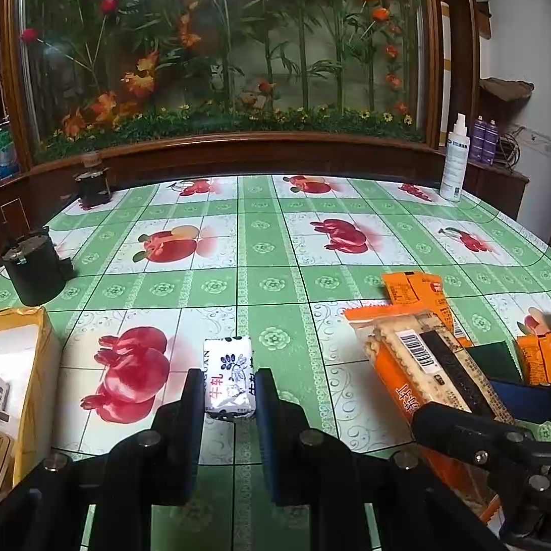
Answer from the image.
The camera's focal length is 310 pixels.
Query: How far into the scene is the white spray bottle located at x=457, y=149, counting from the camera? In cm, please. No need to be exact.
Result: 41 cm
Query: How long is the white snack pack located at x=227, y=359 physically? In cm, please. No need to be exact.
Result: 3 cm
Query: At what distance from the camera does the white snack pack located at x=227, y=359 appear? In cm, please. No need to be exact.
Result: 12 cm
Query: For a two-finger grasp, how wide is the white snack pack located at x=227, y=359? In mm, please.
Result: 19 mm
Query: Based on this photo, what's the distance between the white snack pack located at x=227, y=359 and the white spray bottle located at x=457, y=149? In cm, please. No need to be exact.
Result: 59 cm
